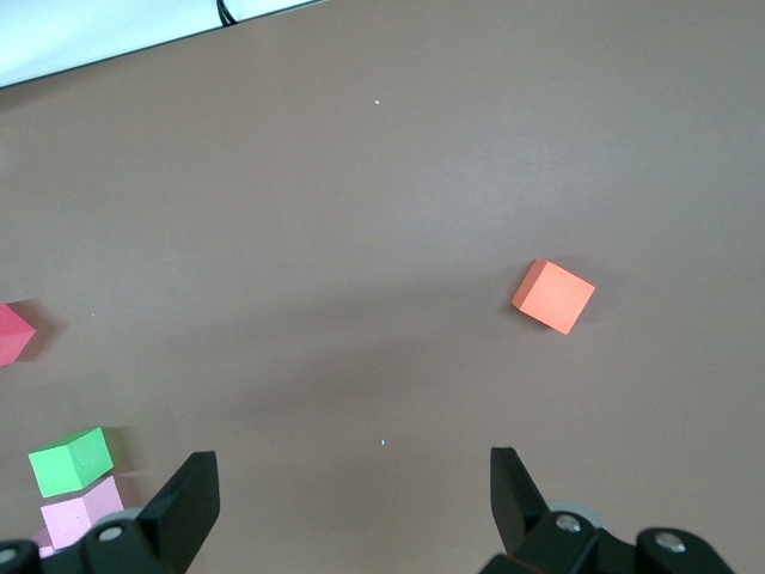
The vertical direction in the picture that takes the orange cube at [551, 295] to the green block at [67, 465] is down.
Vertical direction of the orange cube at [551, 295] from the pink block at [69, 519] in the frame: up
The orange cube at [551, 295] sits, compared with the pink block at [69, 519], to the right in the photo.
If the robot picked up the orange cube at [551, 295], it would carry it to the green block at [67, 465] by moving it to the left in the frame.
